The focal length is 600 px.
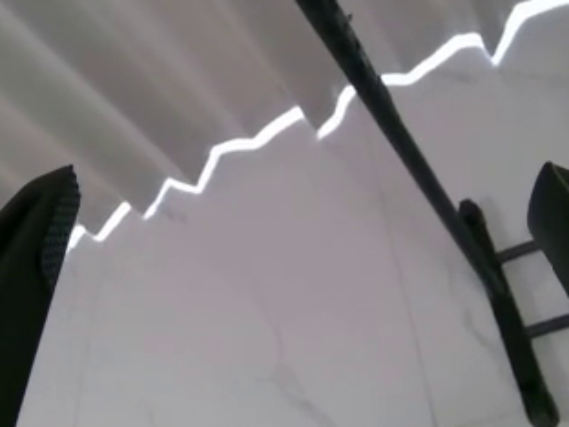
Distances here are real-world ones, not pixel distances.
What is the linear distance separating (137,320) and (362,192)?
24.39 inches

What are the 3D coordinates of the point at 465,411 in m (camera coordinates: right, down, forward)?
(0.280, 0.308, 0.940)

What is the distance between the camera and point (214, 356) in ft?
4.099

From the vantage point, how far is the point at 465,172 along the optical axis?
1.172 metres

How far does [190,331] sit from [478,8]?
93.9 cm

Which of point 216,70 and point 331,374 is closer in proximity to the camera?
point 331,374

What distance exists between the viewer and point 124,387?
133.3 centimetres

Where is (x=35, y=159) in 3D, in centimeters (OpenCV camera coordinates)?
(-62.5, -13.4, 145.3)

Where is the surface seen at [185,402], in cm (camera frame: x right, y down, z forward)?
(-20.8, 39.2, 122.7)

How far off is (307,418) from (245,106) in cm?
73.6

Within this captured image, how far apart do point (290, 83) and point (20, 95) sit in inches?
24.14

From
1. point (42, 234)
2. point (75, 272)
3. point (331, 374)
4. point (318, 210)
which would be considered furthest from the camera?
point (75, 272)

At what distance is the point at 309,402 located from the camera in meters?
1.084

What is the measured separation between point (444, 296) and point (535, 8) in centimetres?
69.0

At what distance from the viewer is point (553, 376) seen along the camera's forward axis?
0.903 m

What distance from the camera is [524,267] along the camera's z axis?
1.009m

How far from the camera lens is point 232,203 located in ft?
4.828

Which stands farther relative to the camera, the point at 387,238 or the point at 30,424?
the point at 30,424

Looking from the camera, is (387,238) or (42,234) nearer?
(42,234)

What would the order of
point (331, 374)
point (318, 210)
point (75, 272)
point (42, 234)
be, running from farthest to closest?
1. point (75, 272)
2. point (318, 210)
3. point (331, 374)
4. point (42, 234)

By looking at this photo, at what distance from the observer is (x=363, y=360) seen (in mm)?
1071

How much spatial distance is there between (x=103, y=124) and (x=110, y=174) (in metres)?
0.153

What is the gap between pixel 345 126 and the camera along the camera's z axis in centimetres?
141.7
